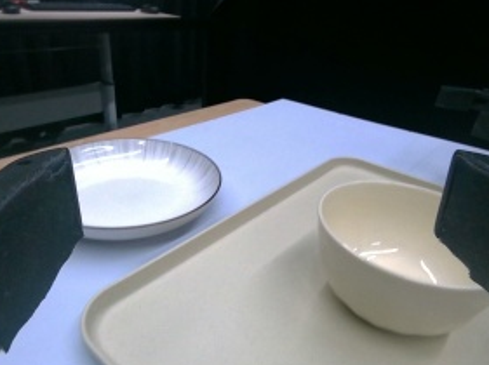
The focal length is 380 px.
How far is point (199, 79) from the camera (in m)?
2.844
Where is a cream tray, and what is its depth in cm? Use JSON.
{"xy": [211, 318], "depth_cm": 24.7}
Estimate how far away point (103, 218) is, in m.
0.339
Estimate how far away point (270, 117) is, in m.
0.654
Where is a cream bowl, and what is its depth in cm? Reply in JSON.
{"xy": [394, 259], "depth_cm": 29.5}
